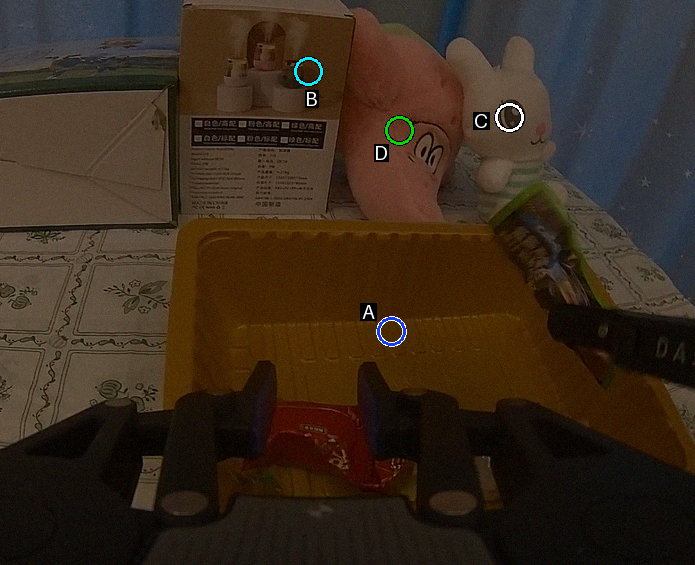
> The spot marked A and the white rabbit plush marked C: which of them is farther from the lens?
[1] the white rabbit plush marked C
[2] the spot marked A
1
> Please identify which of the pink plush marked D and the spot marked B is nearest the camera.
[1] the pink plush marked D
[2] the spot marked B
2
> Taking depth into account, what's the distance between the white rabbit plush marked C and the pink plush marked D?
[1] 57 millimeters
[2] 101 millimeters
2
